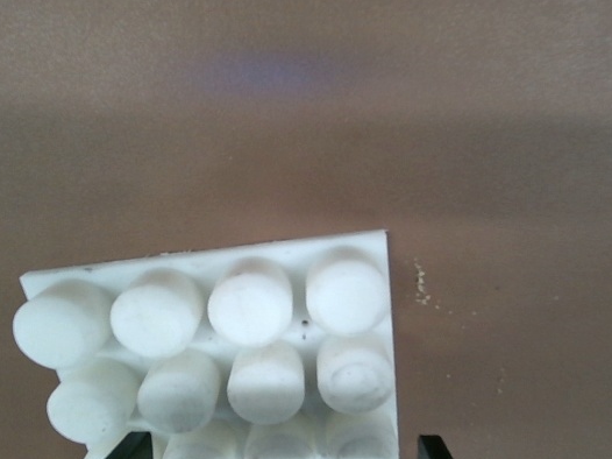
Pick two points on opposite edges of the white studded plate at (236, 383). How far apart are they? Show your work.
True span ≈ 12.2 cm
Opposite edges: (51, 420), (393, 382)
Span in pixels = sqrt((393 - 51)^2 + (420 - 382)^2) = 344 px
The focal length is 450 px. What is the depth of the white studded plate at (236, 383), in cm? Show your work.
Distance = focal length * true span / span in pixels = 450 * 12.2 / 344 = 16.0 cm
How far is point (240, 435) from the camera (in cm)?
18.5
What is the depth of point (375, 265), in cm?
15.2
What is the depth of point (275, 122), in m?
0.147
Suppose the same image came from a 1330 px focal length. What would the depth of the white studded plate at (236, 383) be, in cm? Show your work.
Distance = focal length * true span / span in pixels = 1330 * 12.2 / 344 = 47.2 cm
